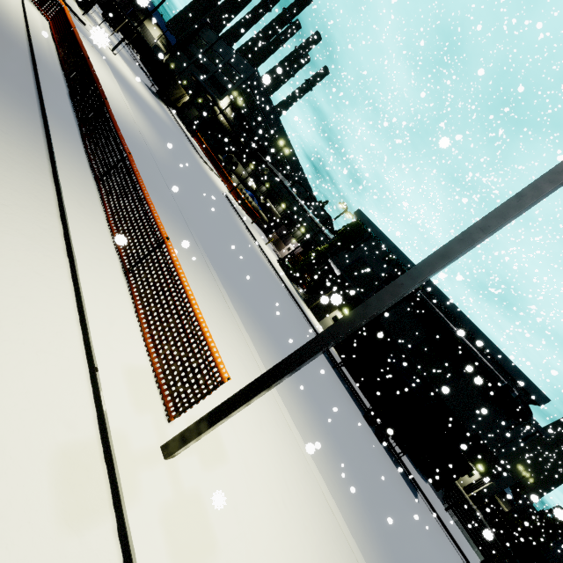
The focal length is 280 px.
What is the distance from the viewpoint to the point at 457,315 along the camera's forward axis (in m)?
23.6

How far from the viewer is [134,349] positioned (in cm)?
429

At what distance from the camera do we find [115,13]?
46875 millimetres

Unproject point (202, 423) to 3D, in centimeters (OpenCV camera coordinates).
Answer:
(-97, 176, 348)

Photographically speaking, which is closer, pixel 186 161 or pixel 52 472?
pixel 52 472

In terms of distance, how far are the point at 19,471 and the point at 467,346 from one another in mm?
26185

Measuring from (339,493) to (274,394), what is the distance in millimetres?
3435

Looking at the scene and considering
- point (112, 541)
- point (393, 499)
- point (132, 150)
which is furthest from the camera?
point (393, 499)

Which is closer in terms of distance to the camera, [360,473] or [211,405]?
[211,405]

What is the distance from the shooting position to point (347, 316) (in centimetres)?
324

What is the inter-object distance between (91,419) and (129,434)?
464mm

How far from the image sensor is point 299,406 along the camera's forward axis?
31.5 ft

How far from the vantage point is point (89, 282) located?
14.4 ft

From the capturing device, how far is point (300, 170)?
219ft

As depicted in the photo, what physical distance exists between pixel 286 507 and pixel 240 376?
8.79 feet

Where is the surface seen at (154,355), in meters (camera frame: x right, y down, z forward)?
(-2.07, 1.21, 4.59)

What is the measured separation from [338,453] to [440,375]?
18057mm

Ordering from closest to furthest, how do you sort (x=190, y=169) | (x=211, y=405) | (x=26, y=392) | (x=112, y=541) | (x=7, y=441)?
(x=7, y=441)
(x=112, y=541)
(x=26, y=392)
(x=211, y=405)
(x=190, y=169)

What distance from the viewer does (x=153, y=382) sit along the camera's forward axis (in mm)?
4215

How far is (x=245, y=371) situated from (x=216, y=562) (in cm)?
403

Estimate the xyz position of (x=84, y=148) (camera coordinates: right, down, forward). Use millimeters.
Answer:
(-5189, -3517, 7430)

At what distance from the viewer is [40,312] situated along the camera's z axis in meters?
3.54

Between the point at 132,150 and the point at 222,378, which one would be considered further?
the point at 132,150
